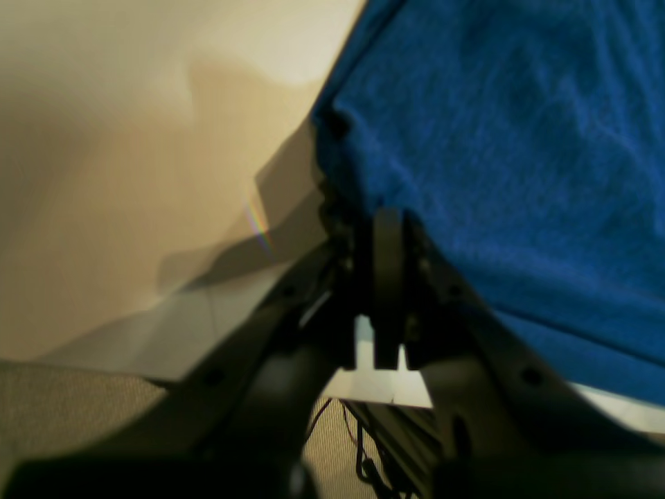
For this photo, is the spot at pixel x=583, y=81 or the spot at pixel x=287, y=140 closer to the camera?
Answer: spot at pixel x=287, y=140
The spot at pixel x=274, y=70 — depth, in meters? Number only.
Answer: 0.118
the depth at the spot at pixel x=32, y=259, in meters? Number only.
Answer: 0.106
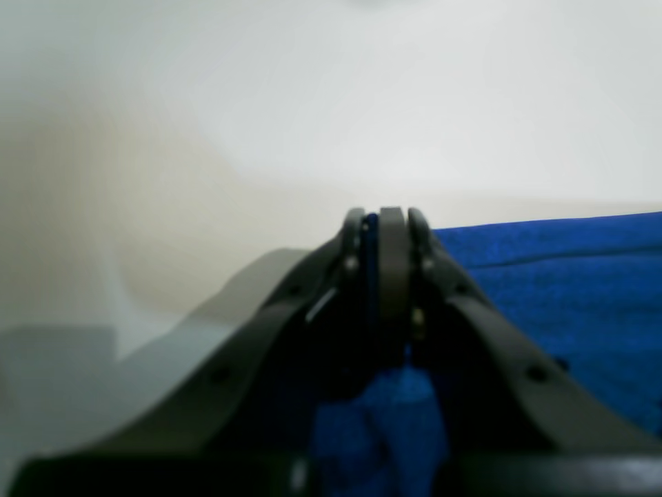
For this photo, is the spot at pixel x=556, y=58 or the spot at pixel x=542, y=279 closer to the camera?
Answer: spot at pixel x=542, y=279
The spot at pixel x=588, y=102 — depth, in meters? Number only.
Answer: 0.174
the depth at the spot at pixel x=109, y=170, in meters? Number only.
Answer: 0.155
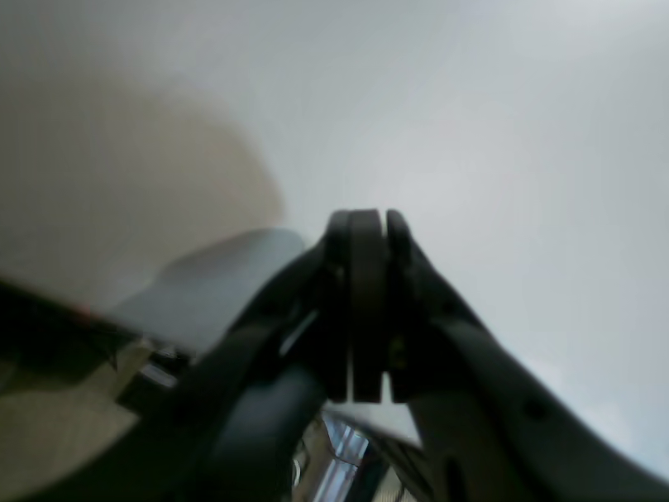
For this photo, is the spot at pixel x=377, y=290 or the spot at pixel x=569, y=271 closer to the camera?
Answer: spot at pixel x=377, y=290
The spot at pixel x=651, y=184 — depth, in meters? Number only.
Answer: 0.171
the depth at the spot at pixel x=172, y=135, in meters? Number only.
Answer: 0.130
